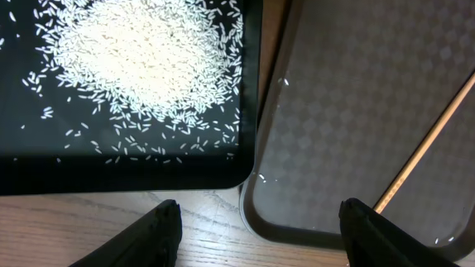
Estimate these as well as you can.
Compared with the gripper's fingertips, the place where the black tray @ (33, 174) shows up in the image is higher.
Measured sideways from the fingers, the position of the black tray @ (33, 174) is 18.8 cm to the left.
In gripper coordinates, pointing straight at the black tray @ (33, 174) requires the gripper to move down.
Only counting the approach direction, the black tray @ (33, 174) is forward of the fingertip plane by 10.8 cm.
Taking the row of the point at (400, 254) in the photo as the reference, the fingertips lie above it.
